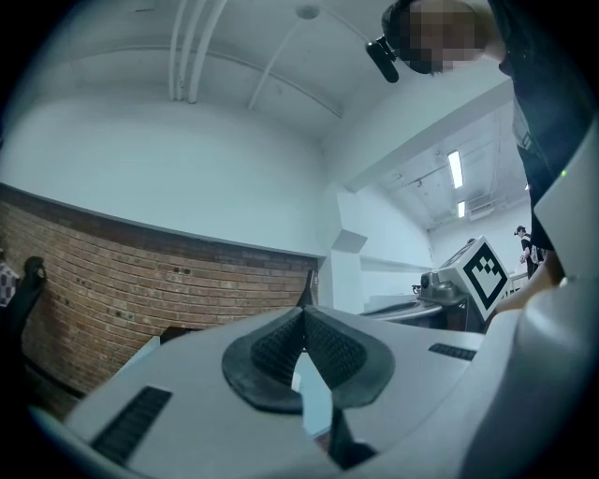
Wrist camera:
pixel (x=274, y=190) range from camera: 116.6cm.
camera depth of pixel (x=311, y=312): 10.1cm.
pixel (x=243, y=163) depth value: 106.7cm.
est. distance pixel (x=244, y=113) to pixel (x=311, y=312): 200.8cm.
pixel (x=272, y=362) camera range: 6.8cm.
